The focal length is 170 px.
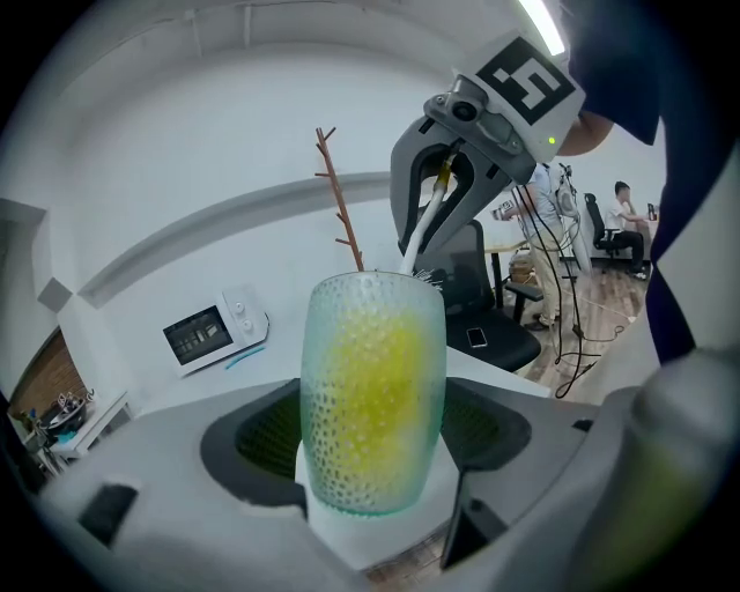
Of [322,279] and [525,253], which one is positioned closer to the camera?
[322,279]

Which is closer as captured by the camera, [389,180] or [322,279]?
[322,279]

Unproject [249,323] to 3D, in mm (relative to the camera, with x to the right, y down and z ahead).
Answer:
(-464, 109, 584)

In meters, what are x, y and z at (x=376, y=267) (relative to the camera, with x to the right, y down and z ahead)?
(0.039, -0.193, 1.236)

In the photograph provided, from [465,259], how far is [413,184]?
971 millimetres

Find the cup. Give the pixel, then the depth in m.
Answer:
[374, 393], 0.061 m

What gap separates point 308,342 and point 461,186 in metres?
0.165

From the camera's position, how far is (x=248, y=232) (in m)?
0.877

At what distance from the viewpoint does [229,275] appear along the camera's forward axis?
2.815 ft

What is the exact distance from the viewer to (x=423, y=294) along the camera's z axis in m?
0.074

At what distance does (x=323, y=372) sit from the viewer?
0.214 ft

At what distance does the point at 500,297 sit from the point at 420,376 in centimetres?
178.3

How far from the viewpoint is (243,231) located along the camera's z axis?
86.4cm

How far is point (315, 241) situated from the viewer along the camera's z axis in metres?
1.047

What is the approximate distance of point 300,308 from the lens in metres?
1.047

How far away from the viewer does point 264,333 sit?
642mm

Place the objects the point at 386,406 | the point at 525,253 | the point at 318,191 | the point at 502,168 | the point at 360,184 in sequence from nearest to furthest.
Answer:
the point at 386,406
the point at 502,168
the point at 318,191
the point at 360,184
the point at 525,253

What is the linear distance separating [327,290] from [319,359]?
29mm
